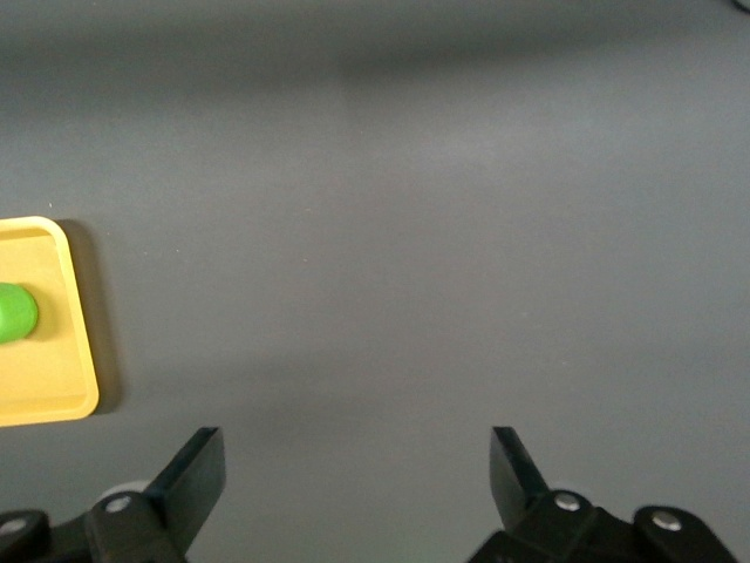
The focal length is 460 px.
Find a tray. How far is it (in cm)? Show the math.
Location: (74, 305)
Edge pixels: (50, 219), (50, 422)
Size in pixels = 422 - 219 = 203 px
Actual size: about 26.4 cm
Depth = focal length * actual size / size in pixels = 460 * 26.4 / 203 = 59.8 cm
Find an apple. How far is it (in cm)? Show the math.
Location: (14, 312)
Edge pixels: (19, 285), (19, 339)
Size in pixels = 339 - 285 = 54 px
Actual size: about 6.8 cm
Depth = focal length * actual size / size in pixels = 460 * 6.8 / 54 = 57.9 cm
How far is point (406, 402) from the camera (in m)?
0.604
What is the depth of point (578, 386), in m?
0.597
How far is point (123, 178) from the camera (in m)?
0.569
